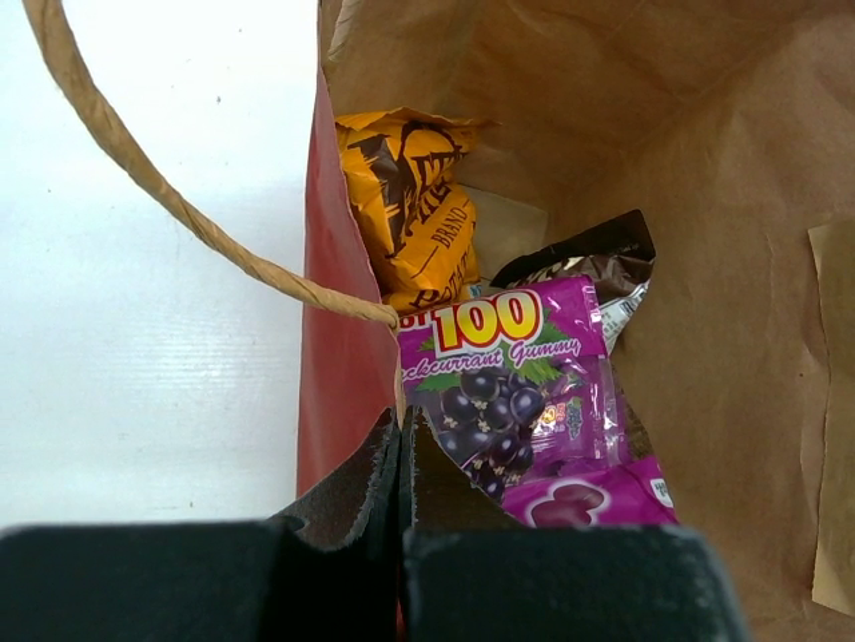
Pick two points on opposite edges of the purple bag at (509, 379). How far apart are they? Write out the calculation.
Real span: about 7.7 cm
Endpoints: (489, 297), (534, 478)
Span in the image = sqrt((534 - 489)^2 + (478 - 297)^2) = 187 px
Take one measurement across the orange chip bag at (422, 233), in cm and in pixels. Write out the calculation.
Real span: about 9.4 cm
Endpoints: (408, 110), (432, 307)
Span in the image = sqrt((432 - 408)^2 + (307 - 110)^2) = 198 px
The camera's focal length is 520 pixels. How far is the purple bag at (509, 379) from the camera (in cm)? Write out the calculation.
Distance = focal length * real span / span in the image = 520 * 7.7 / 187 = 21.4 cm
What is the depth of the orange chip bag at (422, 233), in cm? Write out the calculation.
Distance = focal length * real span / span in the image = 520 * 9.4 / 198 = 24.7 cm
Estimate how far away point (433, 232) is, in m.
0.261
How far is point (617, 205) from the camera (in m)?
0.297
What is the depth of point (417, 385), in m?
0.199
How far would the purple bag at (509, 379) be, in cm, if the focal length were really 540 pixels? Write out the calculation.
Distance = focal length * real span / span in the image = 540 * 7.7 / 187 = 22.2 cm
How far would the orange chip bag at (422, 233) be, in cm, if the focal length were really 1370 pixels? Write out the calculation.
Distance = focal length * real span / span in the image = 1370 * 9.4 / 198 = 65.0 cm
